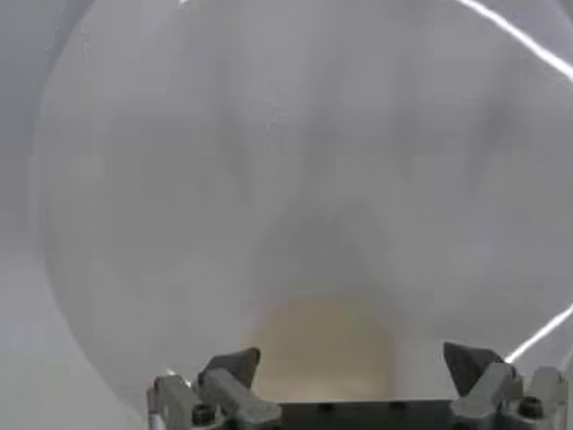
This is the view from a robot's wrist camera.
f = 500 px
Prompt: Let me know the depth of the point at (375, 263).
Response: 0.287 metres

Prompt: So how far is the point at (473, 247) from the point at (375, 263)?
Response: 0.058 metres

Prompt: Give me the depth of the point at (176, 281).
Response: 0.292 metres

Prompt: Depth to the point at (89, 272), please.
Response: 0.290 metres

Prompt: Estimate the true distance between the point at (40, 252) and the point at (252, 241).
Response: 0.124 metres

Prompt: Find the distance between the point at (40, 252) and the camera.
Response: 0.305 metres

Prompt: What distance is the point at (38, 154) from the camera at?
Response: 0.282 metres

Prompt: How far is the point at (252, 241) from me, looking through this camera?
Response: 0.292 metres

